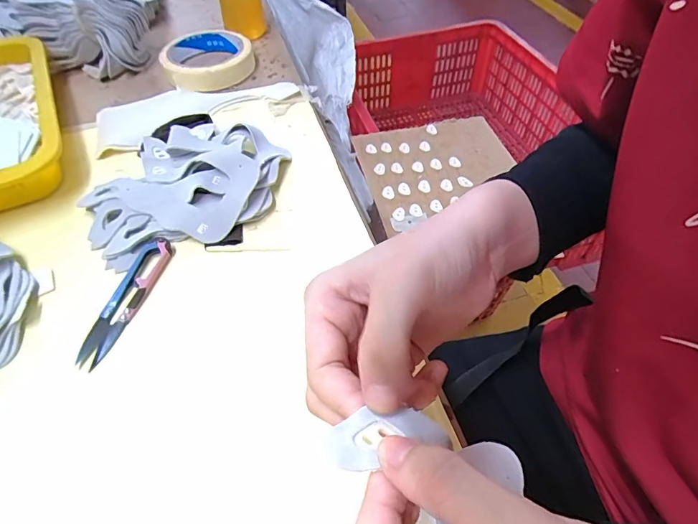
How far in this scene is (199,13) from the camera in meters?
0.59

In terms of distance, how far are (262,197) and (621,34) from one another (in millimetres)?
250

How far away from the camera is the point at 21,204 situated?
1.160 feet

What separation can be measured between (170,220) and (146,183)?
44 mm

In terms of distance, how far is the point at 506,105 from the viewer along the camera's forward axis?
1.04m

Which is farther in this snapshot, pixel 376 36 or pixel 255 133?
pixel 376 36

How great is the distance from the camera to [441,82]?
3.551ft

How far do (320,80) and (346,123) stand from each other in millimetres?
96

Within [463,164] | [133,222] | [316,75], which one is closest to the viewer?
[133,222]

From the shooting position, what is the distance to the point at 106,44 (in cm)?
46.6

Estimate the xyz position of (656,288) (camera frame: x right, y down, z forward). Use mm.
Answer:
(169, 14, 239)

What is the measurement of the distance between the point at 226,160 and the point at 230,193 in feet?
0.09

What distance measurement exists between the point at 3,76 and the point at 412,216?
0.50 metres

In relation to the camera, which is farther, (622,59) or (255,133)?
(255,133)

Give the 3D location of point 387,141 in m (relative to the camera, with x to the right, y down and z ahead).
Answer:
(0.065, -0.203, 0.729)

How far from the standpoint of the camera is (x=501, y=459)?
0.24 m

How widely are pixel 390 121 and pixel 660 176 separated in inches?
35.87

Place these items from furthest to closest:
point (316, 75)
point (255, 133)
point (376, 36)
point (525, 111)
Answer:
point (376, 36), point (525, 111), point (316, 75), point (255, 133)

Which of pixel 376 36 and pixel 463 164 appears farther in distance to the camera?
pixel 376 36

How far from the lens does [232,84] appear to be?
0.46m

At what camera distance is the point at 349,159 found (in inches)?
21.67

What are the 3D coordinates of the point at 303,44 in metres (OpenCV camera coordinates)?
(-0.082, -0.386, 0.771)

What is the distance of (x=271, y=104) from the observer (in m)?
0.44
